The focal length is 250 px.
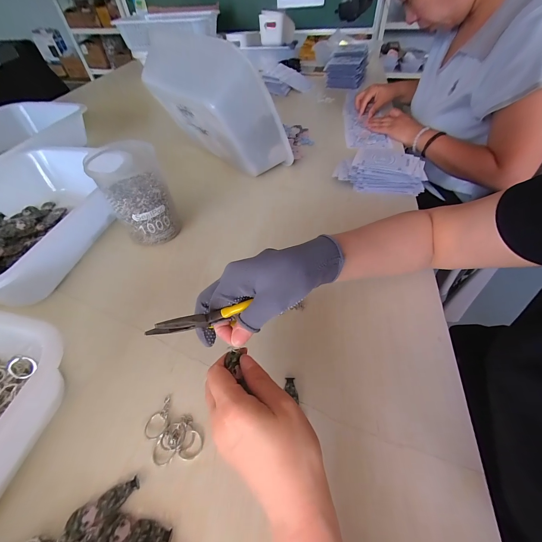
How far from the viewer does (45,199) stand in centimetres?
53.6

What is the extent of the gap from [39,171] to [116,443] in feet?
1.789

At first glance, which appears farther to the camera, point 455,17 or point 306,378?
point 455,17

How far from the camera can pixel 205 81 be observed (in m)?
0.404

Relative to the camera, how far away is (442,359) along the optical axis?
11.12 inches

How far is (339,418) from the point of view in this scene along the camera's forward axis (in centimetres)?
25.9

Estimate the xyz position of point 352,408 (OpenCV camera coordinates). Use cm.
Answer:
(8.4, 14.2, 26.4)

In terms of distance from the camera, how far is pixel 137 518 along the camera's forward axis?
0.218m

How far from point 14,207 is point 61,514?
570mm

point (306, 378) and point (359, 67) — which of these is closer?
point (306, 378)

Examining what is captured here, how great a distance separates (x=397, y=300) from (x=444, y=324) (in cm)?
5.8

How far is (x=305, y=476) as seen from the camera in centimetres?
16.4

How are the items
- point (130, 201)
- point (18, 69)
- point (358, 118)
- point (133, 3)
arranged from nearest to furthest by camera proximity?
point (130, 201)
point (358, 118)
point (18, 69)
point (133, 3)

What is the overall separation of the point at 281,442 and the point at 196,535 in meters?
0.132

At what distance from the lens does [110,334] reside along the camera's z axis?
0.323m

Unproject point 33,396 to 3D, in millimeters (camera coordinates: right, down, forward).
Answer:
(-219, 116, 236)

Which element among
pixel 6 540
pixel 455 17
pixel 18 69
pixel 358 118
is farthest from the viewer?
pixel 18 69

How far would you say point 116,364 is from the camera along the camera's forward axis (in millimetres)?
301

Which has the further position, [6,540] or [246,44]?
[246,44]

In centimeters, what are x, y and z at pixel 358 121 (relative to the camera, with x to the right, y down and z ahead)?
(25.3, -43.2, 73.5)

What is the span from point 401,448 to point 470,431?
7.2 centimetres

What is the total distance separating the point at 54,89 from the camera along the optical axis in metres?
1.022

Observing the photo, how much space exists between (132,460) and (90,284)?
0.836 feet
